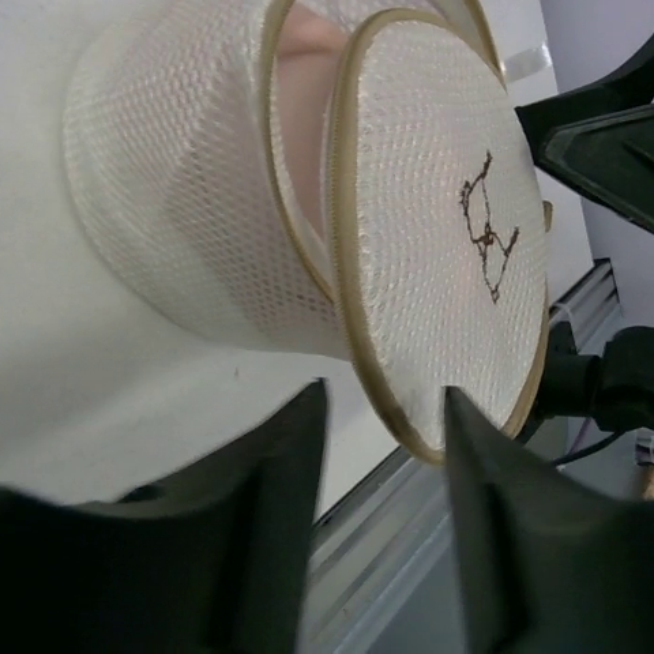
Along the direction of approach, how far does the laundry bag seen at [303, 176] lie ahead of the tips?
=> 5.8 centimetres
Gripper aimed at the laundry bag seen at [303, 176], within 1.9 centimetres? Answer yes or no.
=> No
